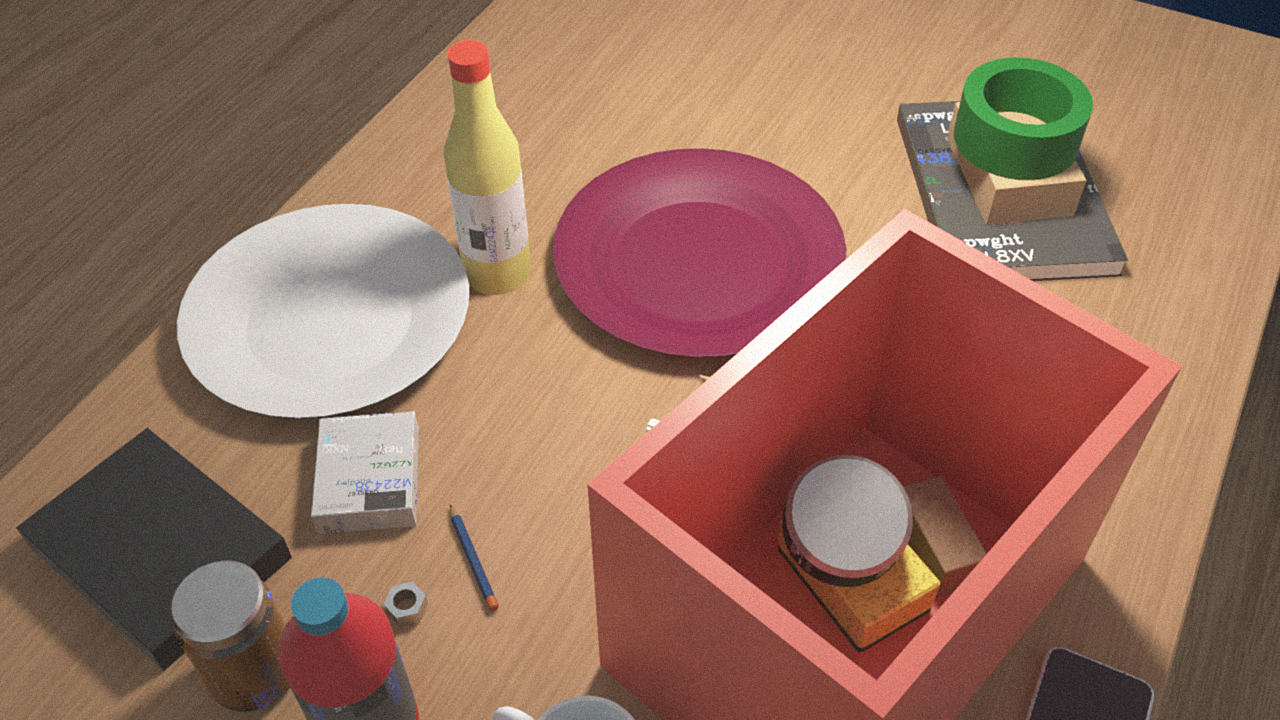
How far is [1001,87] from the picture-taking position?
3.656 feet

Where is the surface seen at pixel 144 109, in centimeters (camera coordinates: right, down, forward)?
(-88.4, -44.7, 223.0)

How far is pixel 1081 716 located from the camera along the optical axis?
2.705 feet

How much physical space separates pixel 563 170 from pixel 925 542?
20.22 inches

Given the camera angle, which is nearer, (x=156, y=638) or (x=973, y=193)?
(x=156, y=638)

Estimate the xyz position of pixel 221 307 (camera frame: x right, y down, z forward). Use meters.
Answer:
(-0.355, -0.045, 1.060)

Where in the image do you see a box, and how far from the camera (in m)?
(942, 534), 0.879 m

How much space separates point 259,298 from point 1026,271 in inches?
26.10

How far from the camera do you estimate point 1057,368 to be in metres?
0.797

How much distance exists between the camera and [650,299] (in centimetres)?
107.3

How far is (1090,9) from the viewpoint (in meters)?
1.347

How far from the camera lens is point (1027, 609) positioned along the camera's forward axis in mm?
812

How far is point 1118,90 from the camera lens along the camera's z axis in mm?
1258

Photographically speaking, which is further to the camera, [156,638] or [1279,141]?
[1279,141]

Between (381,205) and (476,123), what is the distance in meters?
0.234

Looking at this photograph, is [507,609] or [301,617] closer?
[301,617]

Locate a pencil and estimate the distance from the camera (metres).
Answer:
[474, 561], 0.904 metres

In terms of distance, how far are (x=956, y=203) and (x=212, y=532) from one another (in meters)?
0.686

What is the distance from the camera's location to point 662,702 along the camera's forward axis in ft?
2.668
